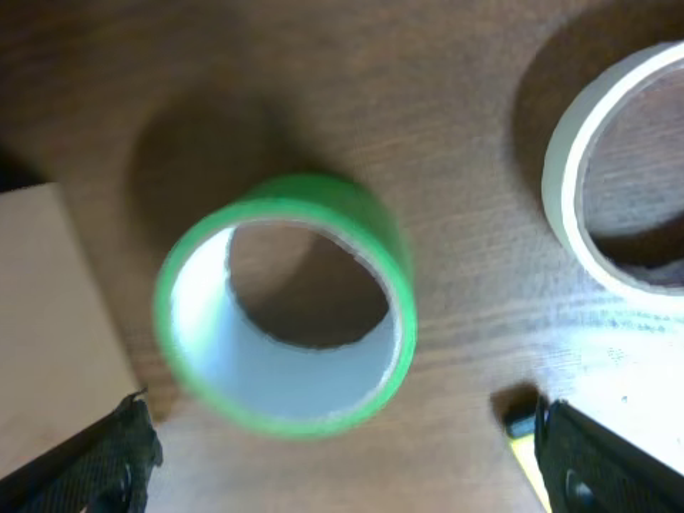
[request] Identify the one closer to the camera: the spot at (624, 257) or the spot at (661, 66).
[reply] The spot at (661, 66).
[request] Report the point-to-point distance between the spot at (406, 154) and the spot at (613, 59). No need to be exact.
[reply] 8 cm.
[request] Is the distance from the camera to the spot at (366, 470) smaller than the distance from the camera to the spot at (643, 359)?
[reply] No.
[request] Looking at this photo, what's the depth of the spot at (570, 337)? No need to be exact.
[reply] 20 cm.
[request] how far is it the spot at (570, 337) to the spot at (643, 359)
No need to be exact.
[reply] 3 cm.
